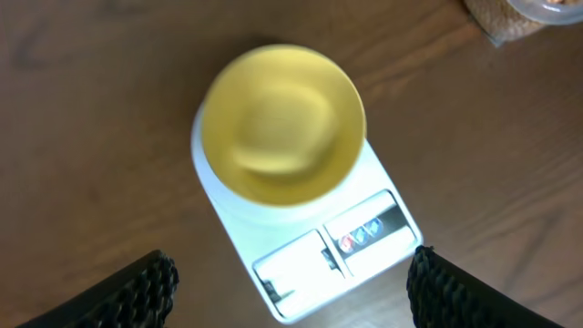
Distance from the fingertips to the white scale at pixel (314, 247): 173 millimeters.
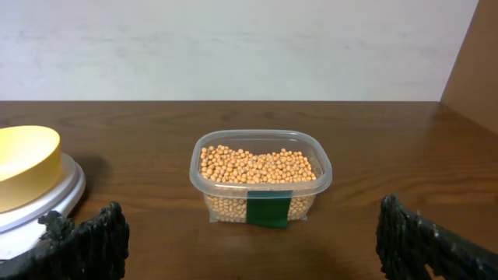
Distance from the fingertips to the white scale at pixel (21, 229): 289 millimeters.
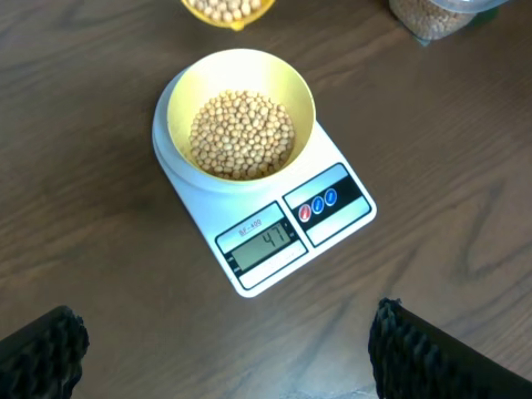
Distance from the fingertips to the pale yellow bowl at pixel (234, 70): 268 millimeters.
